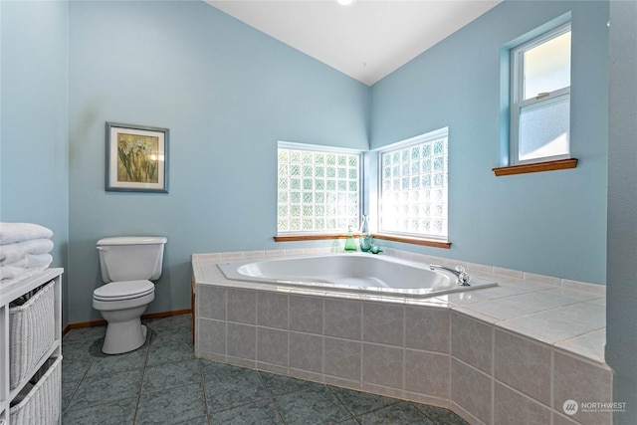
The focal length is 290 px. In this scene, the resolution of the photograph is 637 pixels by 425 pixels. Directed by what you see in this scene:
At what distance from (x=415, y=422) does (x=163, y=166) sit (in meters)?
2.51

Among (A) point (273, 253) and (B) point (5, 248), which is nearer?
(B) point (5, 248)

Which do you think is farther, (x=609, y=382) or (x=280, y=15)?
(x=280, y=15)

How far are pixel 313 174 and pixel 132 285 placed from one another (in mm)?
1945

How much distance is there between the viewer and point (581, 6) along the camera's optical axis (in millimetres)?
1597

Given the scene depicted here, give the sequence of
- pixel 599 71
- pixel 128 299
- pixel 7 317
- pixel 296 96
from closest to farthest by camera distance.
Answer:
pixel 7 317, pixel 599 71, pixel 128 299, pixel 296 96

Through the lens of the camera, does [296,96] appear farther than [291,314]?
Yes

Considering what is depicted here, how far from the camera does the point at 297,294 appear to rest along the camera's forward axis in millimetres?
1655

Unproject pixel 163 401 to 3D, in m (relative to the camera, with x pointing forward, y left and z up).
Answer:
(1.45, 0.76, -0.93)

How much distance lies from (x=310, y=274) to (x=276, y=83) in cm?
191

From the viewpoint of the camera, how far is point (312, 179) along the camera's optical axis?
324 cm

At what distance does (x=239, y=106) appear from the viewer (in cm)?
277

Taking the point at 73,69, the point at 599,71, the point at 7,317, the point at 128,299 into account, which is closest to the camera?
the point at 7,317

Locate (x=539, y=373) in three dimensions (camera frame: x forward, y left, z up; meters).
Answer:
(1.08, -0.81, -0.59)

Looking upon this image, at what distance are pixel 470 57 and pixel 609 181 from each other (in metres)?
1.76

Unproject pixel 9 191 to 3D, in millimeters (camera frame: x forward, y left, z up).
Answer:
(1484, 1561, 106)

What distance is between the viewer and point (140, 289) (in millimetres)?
2002

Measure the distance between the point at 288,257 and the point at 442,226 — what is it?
146 centimetres

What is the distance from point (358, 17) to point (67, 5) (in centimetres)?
223

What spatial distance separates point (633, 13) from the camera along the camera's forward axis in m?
0.81

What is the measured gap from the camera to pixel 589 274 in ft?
5.25

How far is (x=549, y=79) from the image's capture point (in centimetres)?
183

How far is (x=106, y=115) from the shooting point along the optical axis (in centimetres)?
236
